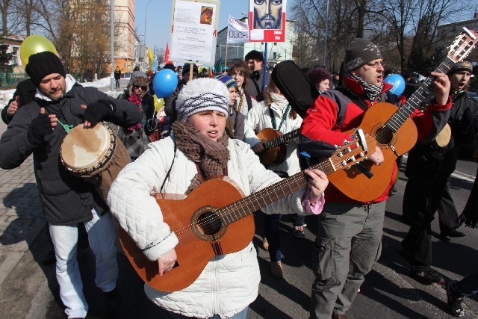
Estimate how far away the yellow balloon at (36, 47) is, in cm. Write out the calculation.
Edge pixels: (20, 58), (54, 46)
Actual size ≈ 29.8 cm
Size in pixels = √((54 - 20)² + (58 - 46)²) = 36 px
Focal length ≈ 370 px
Distance from the camera = focal length × actual size / size in pixels = 370 × 29.8 / 36 = 306.3 cm
